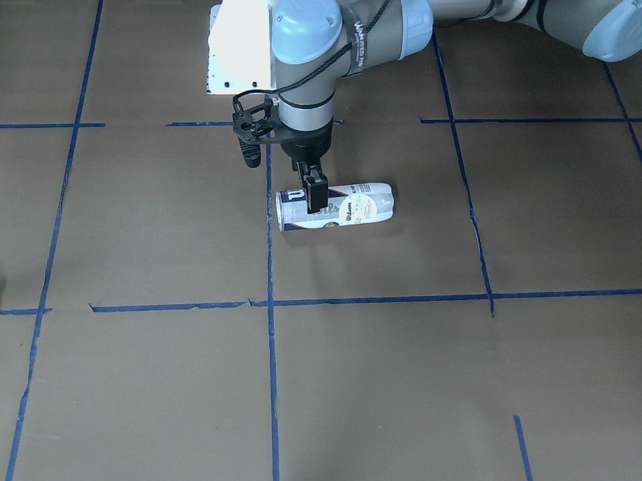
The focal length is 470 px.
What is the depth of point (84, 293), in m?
0.822
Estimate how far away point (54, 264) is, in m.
0.845
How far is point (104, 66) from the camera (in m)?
1.033
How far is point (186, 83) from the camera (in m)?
1.025
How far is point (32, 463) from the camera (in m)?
0.717
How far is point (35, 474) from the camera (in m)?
0.708
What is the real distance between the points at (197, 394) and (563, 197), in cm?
80.6
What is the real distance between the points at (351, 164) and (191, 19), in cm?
54.0
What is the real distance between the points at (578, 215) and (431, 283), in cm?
34.9
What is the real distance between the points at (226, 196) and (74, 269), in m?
0.307
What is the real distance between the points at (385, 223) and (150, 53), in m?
0.657
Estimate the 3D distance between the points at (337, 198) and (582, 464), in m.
0.591
